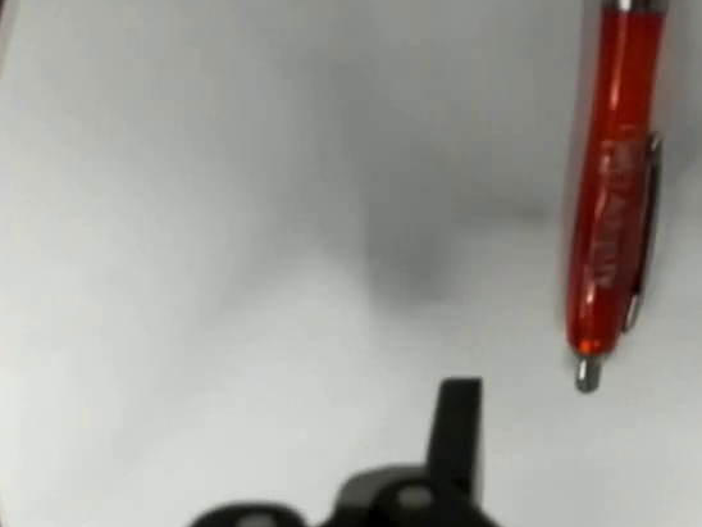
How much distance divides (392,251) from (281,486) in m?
0.074

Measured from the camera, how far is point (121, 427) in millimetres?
222

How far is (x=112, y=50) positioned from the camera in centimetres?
16.3

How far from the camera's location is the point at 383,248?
19.0cm

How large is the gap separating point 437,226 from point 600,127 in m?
0.038

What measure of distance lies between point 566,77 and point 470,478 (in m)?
0.078

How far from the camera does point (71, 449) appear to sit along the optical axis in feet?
0.748

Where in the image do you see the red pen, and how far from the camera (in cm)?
[614, 175], 17.1 cm

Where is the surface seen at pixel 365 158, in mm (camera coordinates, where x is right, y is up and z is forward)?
(3, 19, 178)

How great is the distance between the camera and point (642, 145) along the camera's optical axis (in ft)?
0.552

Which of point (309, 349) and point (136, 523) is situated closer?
point (309, 349)

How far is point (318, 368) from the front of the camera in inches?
8.25

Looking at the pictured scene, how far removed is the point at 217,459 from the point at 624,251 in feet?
0.356

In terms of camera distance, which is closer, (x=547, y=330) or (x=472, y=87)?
(x=472, y=87)

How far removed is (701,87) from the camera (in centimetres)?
16.7

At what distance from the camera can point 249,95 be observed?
0.170 meters

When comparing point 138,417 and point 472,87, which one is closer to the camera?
point 472,87

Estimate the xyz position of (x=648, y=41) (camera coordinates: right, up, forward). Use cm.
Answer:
(5.1, 3.8, 15.7)
